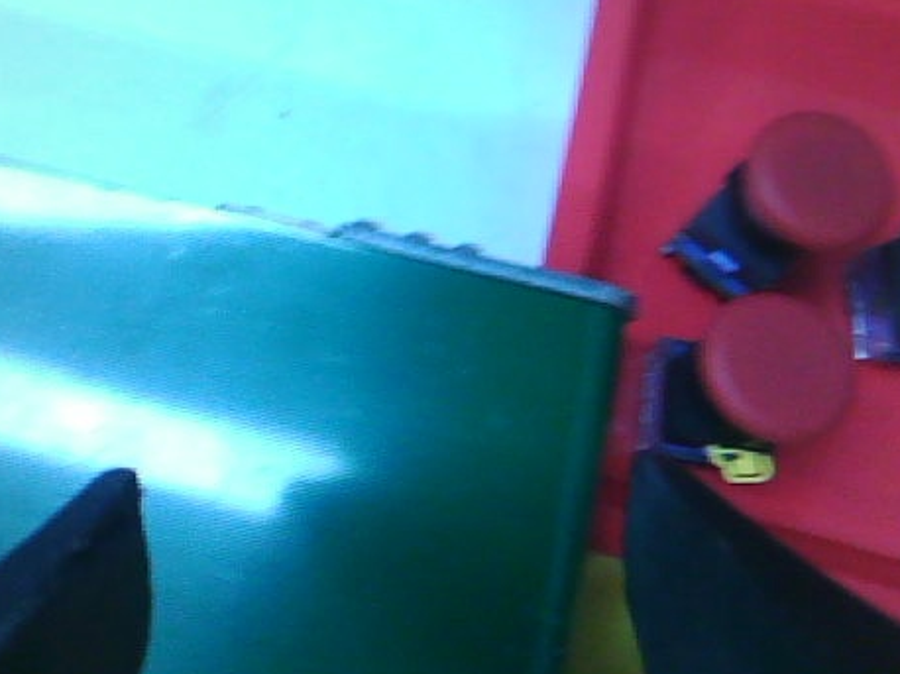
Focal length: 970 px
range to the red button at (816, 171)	10.1 in.
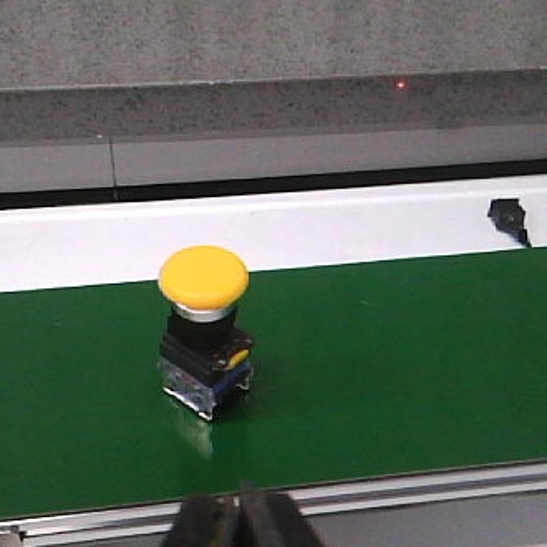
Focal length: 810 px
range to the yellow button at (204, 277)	13.2 in.
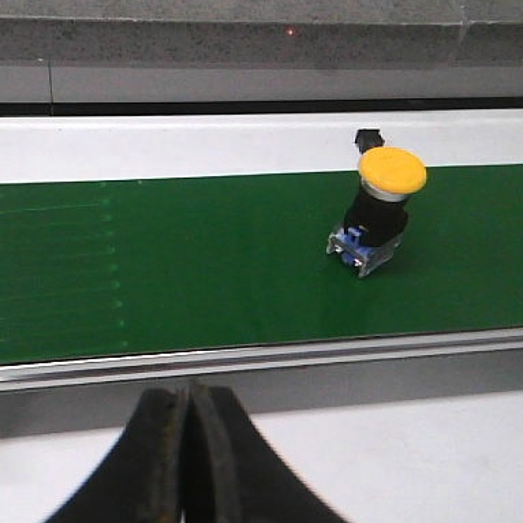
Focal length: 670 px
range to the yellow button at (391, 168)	14.2 in.
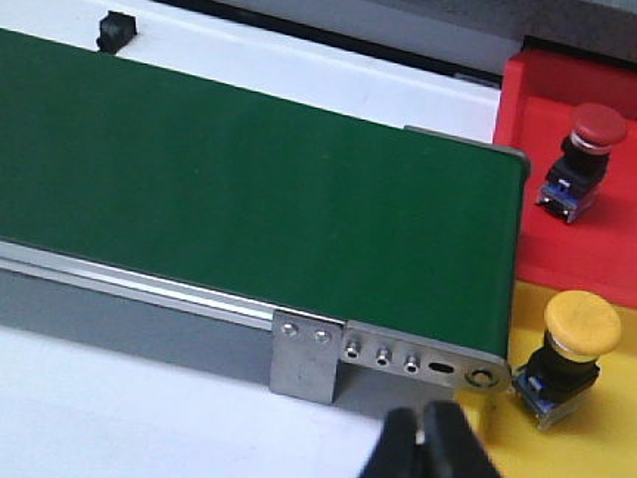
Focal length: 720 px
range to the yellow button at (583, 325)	13.7 in.
